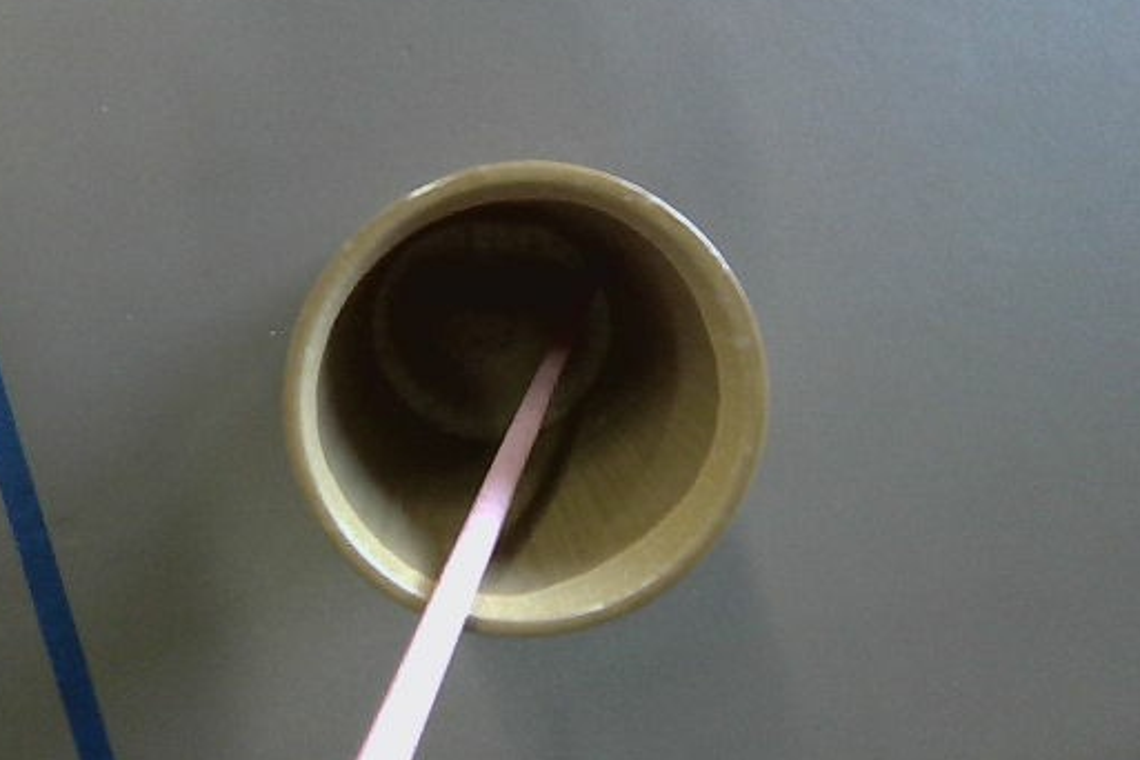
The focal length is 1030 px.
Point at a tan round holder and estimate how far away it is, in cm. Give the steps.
Pixel: (730, 378)
Edge pixels: (357, 568), (696, 228)
Size in the image = sqrt((696 - 357)^2 + (568 - 228)^2) = 480 px
True size ≈ 8.4 cm
Depth = focal length * true size / size in the image = 1030 * 8.4 / 480 = 18.0 cm
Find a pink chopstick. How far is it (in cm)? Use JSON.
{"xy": [447, 605], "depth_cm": 17.6}
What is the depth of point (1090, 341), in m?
0.312
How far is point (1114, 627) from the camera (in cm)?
31.5
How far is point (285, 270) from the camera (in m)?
0.304
